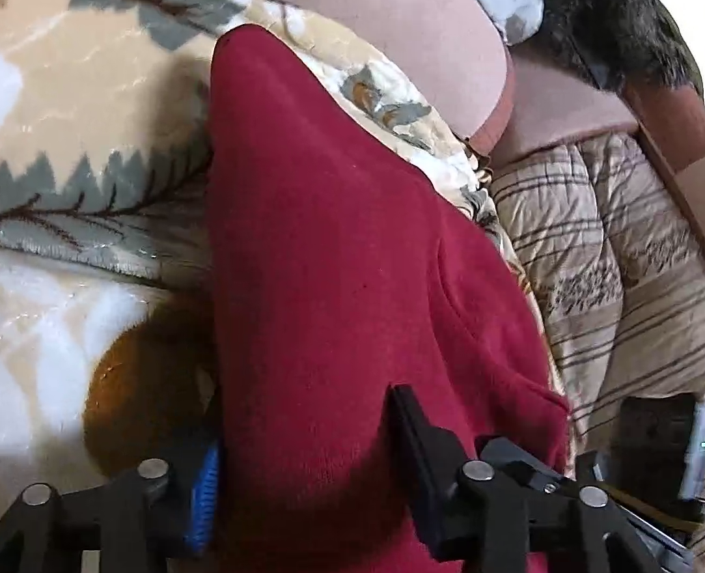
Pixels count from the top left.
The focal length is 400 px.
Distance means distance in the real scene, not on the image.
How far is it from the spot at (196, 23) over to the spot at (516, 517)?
31.0cm
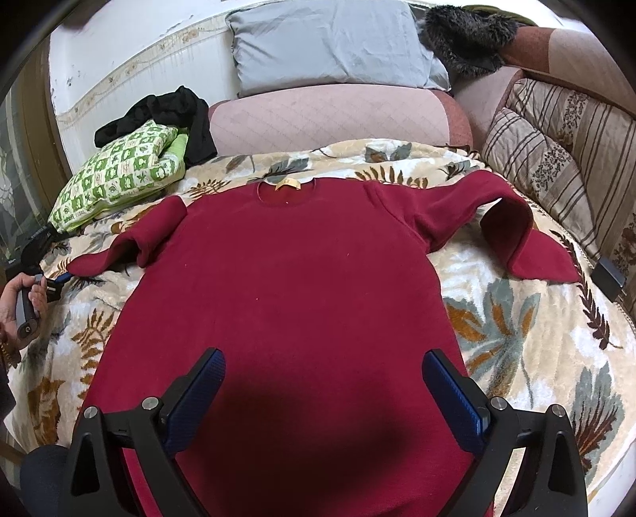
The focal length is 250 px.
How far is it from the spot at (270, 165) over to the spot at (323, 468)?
57.2cm
